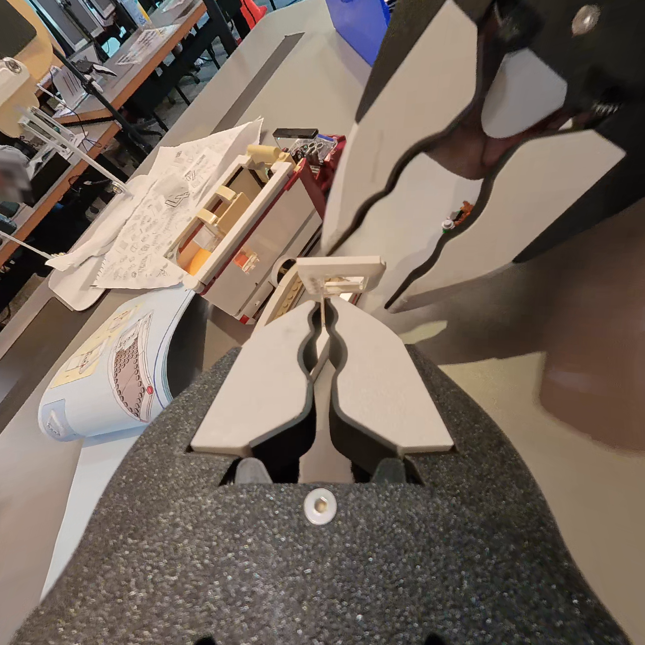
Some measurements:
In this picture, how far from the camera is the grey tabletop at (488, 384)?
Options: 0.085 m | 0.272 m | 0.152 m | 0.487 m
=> 0.152 m
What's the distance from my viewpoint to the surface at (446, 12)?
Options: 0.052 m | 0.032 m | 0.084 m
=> 0.084 m
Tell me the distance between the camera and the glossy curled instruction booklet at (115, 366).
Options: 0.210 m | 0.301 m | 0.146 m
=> 0.210 m
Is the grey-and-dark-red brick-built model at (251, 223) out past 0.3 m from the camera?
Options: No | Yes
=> No
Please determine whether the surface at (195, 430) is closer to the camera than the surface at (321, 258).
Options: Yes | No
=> Yes
